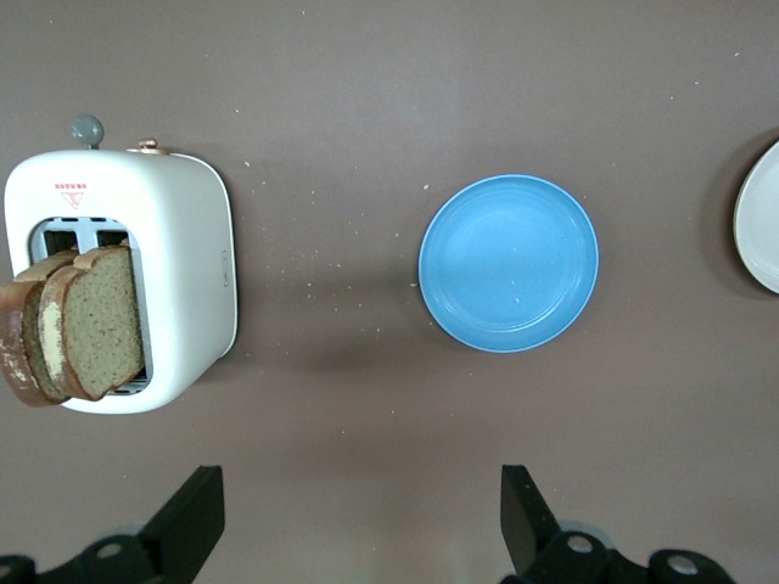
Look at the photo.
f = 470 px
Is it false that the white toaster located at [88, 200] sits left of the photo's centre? no
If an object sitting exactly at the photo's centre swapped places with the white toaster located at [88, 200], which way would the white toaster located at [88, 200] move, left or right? right
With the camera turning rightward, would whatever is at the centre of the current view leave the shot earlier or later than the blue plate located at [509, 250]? earlier
